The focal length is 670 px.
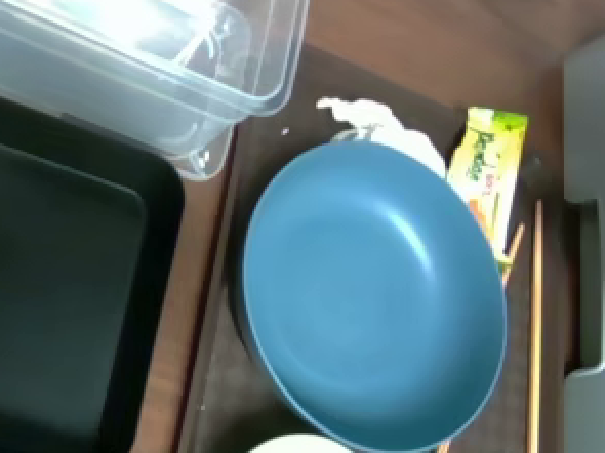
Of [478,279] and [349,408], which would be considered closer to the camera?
[349,408]

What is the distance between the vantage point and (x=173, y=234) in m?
0.395

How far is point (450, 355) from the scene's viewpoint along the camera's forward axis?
1.573 ft

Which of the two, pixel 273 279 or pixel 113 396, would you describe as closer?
pixel 113 396

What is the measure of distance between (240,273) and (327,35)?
0.786 feet

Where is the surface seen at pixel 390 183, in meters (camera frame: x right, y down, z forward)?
(0.059, -0.030, 0.489)

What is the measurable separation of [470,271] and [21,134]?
0.318 metres

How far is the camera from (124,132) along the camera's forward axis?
1.329ft

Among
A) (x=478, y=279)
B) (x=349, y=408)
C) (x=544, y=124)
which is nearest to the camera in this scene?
(x=349, y=408)

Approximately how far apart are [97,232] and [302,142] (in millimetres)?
171

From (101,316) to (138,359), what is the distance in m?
0.035

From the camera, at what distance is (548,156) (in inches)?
25.06

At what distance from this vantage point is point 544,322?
22.47 inches

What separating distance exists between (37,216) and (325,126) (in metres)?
0.226

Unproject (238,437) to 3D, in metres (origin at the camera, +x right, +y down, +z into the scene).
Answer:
(-0.040, 0.130, 0.404)

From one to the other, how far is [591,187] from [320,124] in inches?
9.99

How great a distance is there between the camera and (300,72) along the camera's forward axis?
1.664ft

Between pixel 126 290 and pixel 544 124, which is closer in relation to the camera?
pixel 126 290

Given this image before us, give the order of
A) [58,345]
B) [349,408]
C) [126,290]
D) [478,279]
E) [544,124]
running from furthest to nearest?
[544,124] → [478,279] → [349,408] → [126,290] → [58,345]

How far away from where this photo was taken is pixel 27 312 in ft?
1.172

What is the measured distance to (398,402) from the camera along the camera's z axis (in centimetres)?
45.3

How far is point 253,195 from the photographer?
45.8 centimetres

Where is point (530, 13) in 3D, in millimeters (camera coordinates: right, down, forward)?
(207, -199, 680)
